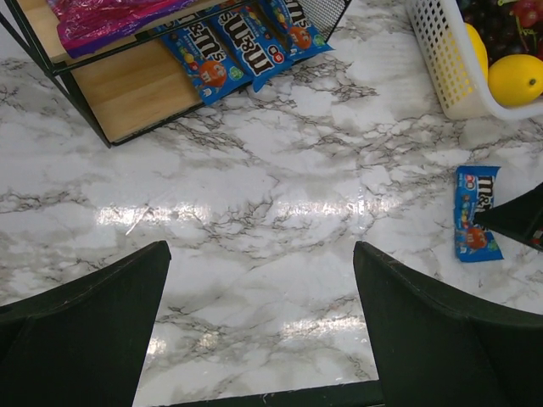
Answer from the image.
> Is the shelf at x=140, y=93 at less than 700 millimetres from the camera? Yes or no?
Yes
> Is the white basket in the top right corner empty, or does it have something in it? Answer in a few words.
It has fruit in it.
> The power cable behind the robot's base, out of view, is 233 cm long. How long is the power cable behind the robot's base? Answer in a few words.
233 cm
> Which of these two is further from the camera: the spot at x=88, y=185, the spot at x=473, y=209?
The spot at x=473, y=209
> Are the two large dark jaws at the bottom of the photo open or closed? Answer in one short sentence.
The jaws are open.
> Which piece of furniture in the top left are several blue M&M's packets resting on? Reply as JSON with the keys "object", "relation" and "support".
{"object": "blue M&M's packets", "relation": "on", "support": "shelf"}
